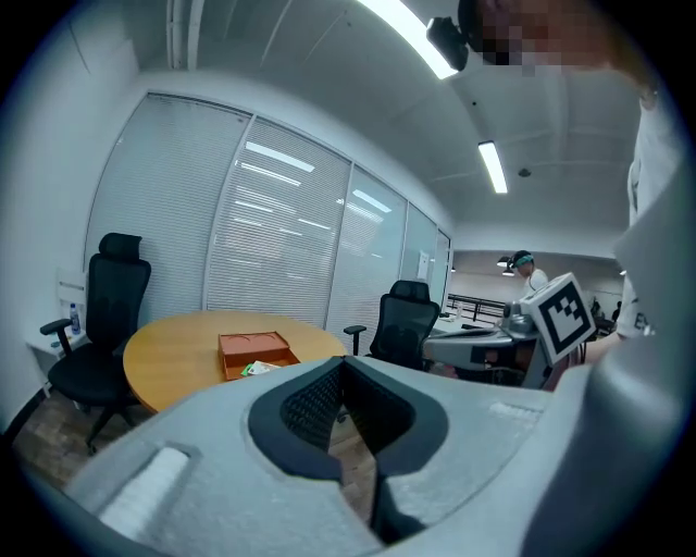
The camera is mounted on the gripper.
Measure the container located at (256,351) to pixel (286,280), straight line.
0.91m
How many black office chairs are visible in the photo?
There are two black office chairs visible.
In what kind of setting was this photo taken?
An indoor office or laboratory
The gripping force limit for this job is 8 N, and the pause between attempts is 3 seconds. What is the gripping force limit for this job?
The gripping force limit for this job is 8 N.
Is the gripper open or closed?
The gripper is open.
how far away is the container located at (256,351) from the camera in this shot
0.50m
